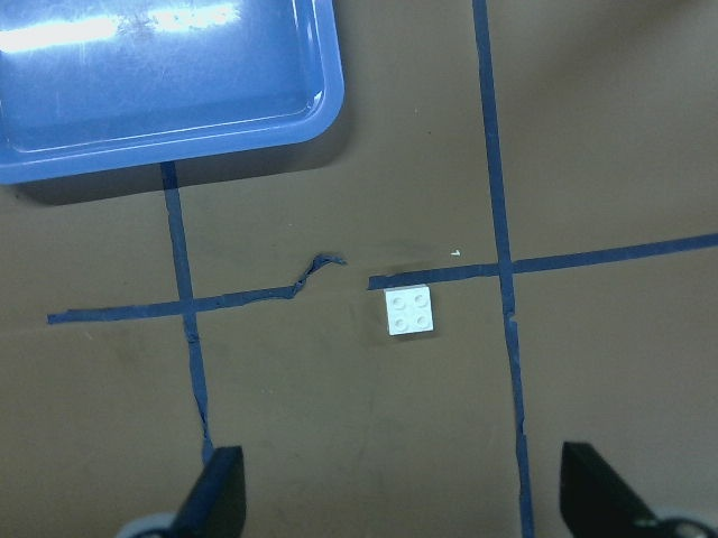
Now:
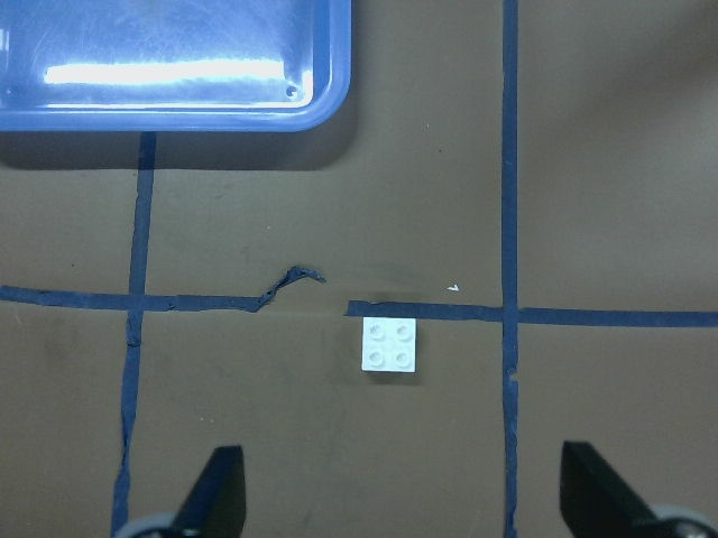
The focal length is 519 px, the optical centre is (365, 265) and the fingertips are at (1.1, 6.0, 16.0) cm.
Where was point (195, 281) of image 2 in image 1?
[235, 281]
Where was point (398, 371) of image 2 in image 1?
[419, 331]
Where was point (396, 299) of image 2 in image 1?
[409, 270]
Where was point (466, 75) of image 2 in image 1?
[444, 57]
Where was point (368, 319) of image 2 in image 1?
[389, 293]
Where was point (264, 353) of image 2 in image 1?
[305, 331]
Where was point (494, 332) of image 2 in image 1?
[493, 285]
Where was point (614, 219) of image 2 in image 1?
[587, 173]
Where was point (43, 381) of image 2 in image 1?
[123, 383]
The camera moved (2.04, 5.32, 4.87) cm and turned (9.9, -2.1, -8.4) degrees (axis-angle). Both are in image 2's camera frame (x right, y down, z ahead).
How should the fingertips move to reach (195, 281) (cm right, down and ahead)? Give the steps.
Match in image 1: (235, 281)
Lens distortion: small
Without the rotation = (235, 281) rotated by (-9.9, 2.1, 8.4) degrees = (245, 353)
Disparity in y = 353 − 281 = 72 px
Pixels from centre = 353 − 265 = 88 px
Depth = (focal length × move down − pixels from centre × move ahead) / disparity = (519 × 5.32 − 88 × 4.87) / 72 = (2761.08 − 428.56) / 72 = 2332.52 / 72 = 32.4 cm
Right of the camera = (x − centre x) × depth / focal length = (195 − 365) × 32.4 / 519 = -10.6 cm
Down from the camera = (y − centre y) × depth / focal length = (281 − 265) × 32.4 / 519 = 1.0 cm
From the fingertips = (right, down, depth) − fingertips = (-10.6, 1.0, 32.4) − (1.1, 6.0, 16.0) = (-11.7, -5.0, 16.4) cm
Between the fingers? no
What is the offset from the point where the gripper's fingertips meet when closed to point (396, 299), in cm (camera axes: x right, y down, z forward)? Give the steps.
Match in image 1: (409, 270)
Lens distortion: small
Without the rotation = (409, 270) rotated by (-9.9, 2.1, 8.4) degrees = (421, 369)
Disparity in y = 369 − 299 = 70 px
Pixels from centre = 369 − 265 = 104 px
Depth = (focal length × move down − pixels from centre × move ahead) / disparity = (519 × 5.32 − 104 × 4.87) / 70 = (2761.08 − 506.48) / 70 = 2254.6 / 70 = 32.2 cm
Right of the camera = (x − centre x) × depth / focal length = (396 − 365) × 32.2 / 519 = 1.9 cm
Down from the camera = (y − centre y) × depth / focal length = (299 − 265) × 32.2 / 519 = 2.1 cm
From the fingertips = (right, down, depth) − fingertips = (1.9, 2.1, 32.2) − (1.1, 6.0, 16.0) = (0.8, -3.9, 16.2) cm
Between the fingers? no
